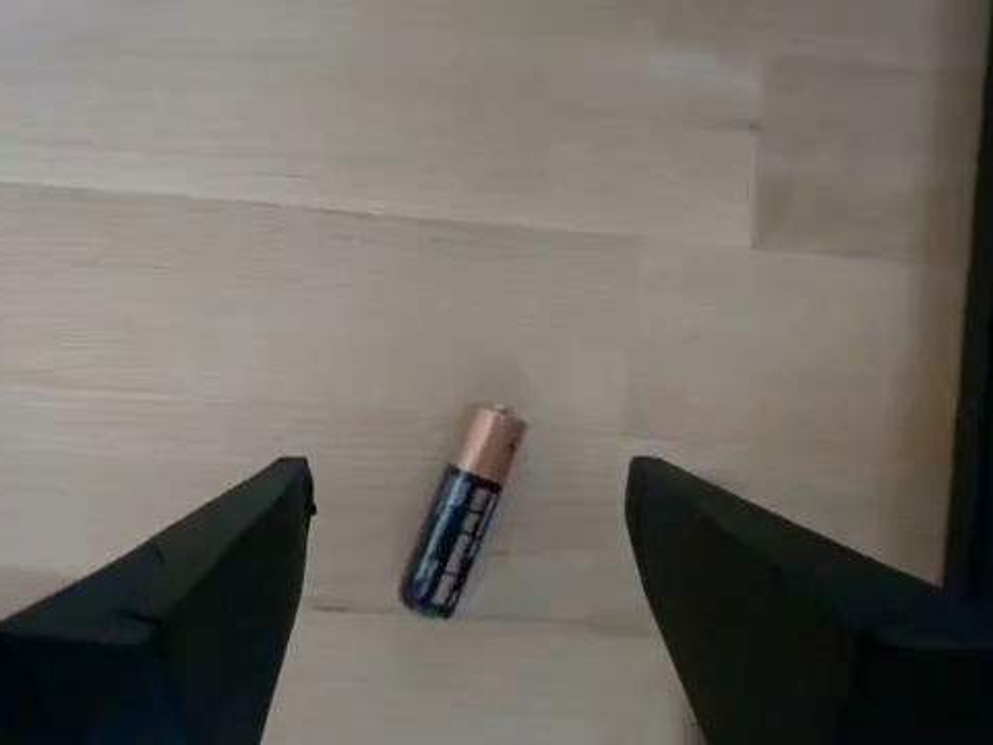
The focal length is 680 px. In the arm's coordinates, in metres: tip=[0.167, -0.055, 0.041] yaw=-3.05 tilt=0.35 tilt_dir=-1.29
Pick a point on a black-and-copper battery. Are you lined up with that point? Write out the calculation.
Black-and-copper battery: pixel (470, 487)
Spot straight below the gripper: (474, 447)
Gap right in the picture ≈ -0.001 m
Gap up in the picture ≈ -0.009 m
Picture right, in the arm's axes = (cos(yaw), sin(yaw)) = (cos(-3.05), sin(-3.05)) = (-0.996, -0.091)
Picture up, in the arm's axes = (-sin(yaw), cos(yaw)) = (0.091, -0.996)
Move = gap right × picture right + gap up × picture up = -0.001 × (-0.996, -0.091) + (-0.009) × (0.091, -0.996) = (0.000, 0.009) m
Target = tip + move = (0.167, -0.055) + (0.000, 0.009) = (0.167, -0.046) m
Distance to move = √(0.000² + 0.009²) = 0.009 m
Lined up (within 0.02 m)? 0.009 < 0.02, so yes
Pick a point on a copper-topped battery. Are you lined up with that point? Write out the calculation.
Copper-topped battery: pixel (497, 427)
Spot straight below the gripper: (474, 447)
Gap right in the picture ≈ 0.005 m
Gap up in the picture ≈ 0.005 m
Picture right, in the arm's axes = (cos(yaw), sin(yaw)) = (cos(-3.05), sin(-3.05)) = (-0.996, -0.091)
Picture up, in the arm's axes = (-sin(yaw), cos(yaw)) = (0.091, -0.996)
Move = gap right × picture right + gap up × picture up = 0.005 × (-0.996, -0.091) + 0.005 × (0.091, -0.996) = (-0.005, -0.005) m
Target = tip + move = (0.167, -0.055) + (-0.005, -0.005) = (0.162, -0.060) m
Distance to move = √((-0.005)² + (-0.005)²) = 0.007 m
Lined up (within 0.02 m)? 0.007 < 0.02, so yes
